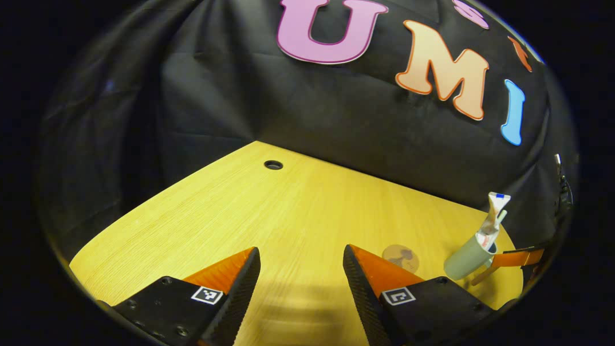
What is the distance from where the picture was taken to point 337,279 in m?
0.21

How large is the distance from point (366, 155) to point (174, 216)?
0.52 meters

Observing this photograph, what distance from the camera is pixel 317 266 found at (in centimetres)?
22.6

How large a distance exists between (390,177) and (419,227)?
0.802ft

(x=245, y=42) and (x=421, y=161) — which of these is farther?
(x=421, y=161)

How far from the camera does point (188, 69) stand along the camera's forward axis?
0.41 meters

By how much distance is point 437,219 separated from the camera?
1.290 ft

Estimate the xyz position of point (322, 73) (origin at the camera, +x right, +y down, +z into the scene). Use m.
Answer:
(0.041, -0.311, 0.434)

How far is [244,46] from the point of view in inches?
15.90

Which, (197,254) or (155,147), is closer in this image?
(197,254)

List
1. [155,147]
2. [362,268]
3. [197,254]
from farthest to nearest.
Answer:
[155,147] → [197,254] → [362,268]

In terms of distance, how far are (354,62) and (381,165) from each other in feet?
1.18

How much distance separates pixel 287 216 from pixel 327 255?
0.10 m

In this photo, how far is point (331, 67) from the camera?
16.57 inches

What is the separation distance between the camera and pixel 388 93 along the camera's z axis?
1.407 feet

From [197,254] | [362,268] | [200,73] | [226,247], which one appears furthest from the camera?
[200,73]

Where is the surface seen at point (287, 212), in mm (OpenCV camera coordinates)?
(-35, 79, 318)

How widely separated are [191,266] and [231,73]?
559 mm

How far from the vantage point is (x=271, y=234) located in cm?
26.4

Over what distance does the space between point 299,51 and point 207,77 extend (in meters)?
0.30

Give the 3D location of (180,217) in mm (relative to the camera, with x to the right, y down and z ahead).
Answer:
(-203, 82, 235)

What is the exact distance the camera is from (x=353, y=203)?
38.5 cm

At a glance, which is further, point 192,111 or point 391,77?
point 192,111
